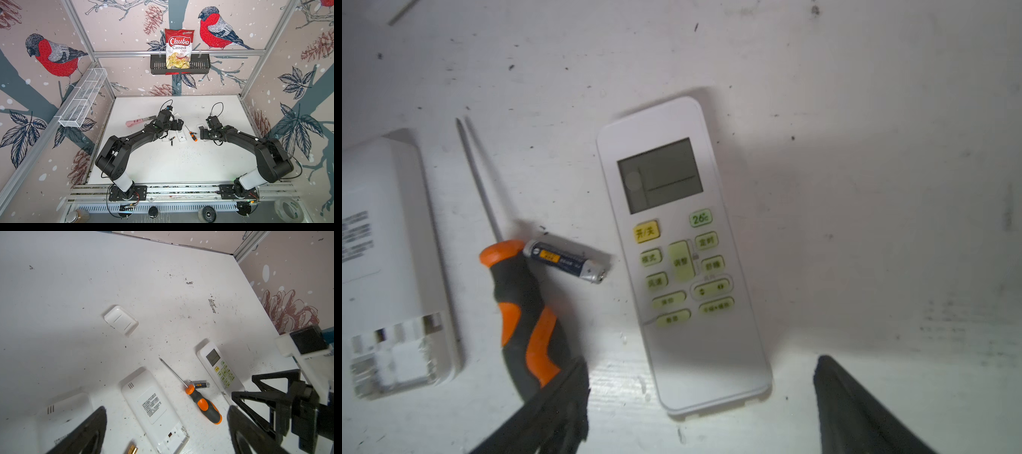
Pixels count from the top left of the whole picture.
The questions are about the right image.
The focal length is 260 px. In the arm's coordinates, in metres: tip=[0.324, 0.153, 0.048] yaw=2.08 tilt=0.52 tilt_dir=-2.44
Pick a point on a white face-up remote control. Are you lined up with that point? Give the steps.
White face-up remote control: pixel (683, 251)
Spot straight below the gripper: (705, 344)
Offset right in the picture ≈ -0.010 m
Offset up in the picture ≈ 0.039 m
Picture right, in the arm's axes = (cos(yaw), sin(yaw)) = (cos(2.08), sin(2.08)) = (-0.487, 0.873)
Picture up, in the arm's axes = (-sin(yaw), cos(yaw)) = (-0.873, -0.487)
Move = offset right * picture right + offset up * picture up = -0.010 * (-0.487, 0.873) + 0.039 * (-0.873, -0.487) = (-0.029, -0.028) m
Goal = tip + move = (0.324, 0.153) + (-0.029, -0.028) = (0.295, 0.125) m
Length of the move = sqrt((-0.029)^2 + (-0.028)^2) = 0.040 m
Lined up (within 0.02 m)? 0.040 >= 0.02, so no
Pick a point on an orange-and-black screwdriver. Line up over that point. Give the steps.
Orange-and-black screwdriver: pixel (523, 307)
Spot straight below the gripper: (705, 344)
Offset right in the picture ≈ -0.088 m
Offset up in the picture ≈ 0.014 m
Picture right, in the arm's axes = (cos(yaw), sin(yaw)) = (cos(2.08), sin(2.08)) = (-0.487, 0.873)
Picture up, in the arm's axes = (-sin(yaw), cos(yaw)) = (-0.873, -0.487)
Move = offset right * picture right + offset up * picture up = -0.088 * (-0.487, 0.873) + 0.014 * (-0.873, -0.487) = (0.031, -0.084) m
Goal = tip + move = (0.324, 0.153) + (0.031, -0.084) = (0.355, 0.069) m
Length of the move = sqrt(0.031^2 + (-0.084)^2) = 0.090 m
Lined up before moving (within 0.02 m)? 0.090 >= 0.02, so no
